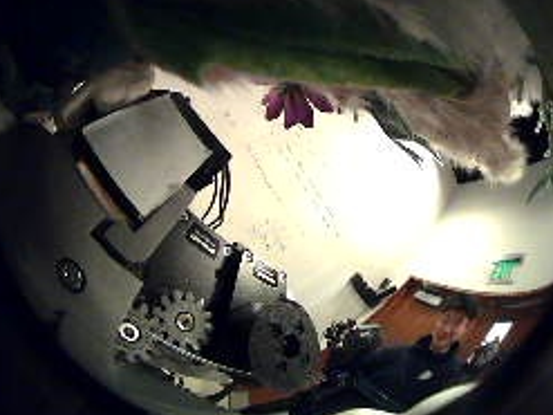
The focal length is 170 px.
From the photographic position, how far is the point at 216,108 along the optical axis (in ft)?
3.87

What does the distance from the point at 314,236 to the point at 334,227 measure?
16.7cm

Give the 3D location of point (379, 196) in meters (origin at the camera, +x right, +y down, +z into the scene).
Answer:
(0.859, -0.038, 1.316)

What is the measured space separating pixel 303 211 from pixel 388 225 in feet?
2.51

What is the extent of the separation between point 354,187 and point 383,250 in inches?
24.22

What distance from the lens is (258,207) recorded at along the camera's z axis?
1243 mm

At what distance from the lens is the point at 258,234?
4.095 feet

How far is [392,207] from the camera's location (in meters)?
1.33

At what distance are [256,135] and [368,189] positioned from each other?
1.01 m

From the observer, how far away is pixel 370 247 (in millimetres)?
1325

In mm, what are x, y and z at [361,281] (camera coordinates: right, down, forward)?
(631, 630, 1273)

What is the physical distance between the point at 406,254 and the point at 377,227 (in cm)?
46.9

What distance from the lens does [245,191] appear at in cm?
123.4

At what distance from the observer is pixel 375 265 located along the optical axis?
52.61 inches

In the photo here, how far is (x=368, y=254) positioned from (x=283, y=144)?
1128mm

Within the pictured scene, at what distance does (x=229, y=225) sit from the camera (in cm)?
123.5

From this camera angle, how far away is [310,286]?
50.81 inches

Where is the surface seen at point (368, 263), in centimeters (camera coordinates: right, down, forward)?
(71.8, 51.0, 132.8)
